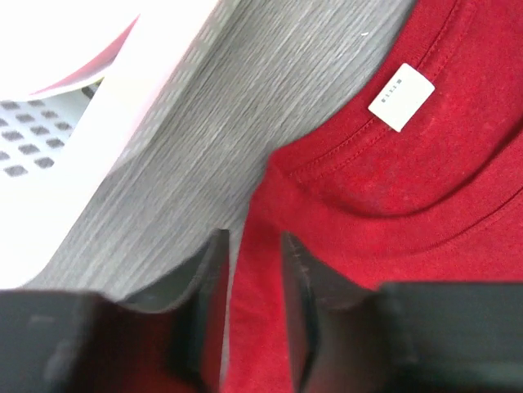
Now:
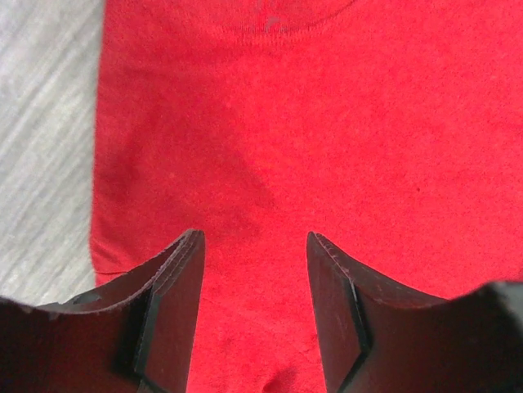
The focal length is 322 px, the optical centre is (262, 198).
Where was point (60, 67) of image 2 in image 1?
hidden
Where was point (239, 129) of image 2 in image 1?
hidden
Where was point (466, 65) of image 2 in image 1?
out of view
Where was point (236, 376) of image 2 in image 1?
out of view
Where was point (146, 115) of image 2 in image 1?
[267, 307]
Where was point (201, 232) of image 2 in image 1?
on the gripper
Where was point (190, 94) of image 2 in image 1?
hidden
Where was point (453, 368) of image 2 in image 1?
on the gripper
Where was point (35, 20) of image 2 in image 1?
[188, 231]
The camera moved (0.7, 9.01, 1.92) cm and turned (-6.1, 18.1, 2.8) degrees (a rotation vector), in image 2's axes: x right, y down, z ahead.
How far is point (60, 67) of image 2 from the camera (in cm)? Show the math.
Match in image 1: hidden, so can't triangulate
Estimated depth ≈ 16.1 cm
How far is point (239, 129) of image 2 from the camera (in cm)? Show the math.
Match in image 1: hidden, so can't triangulate
Estimated depth ≈ 17.9 cm
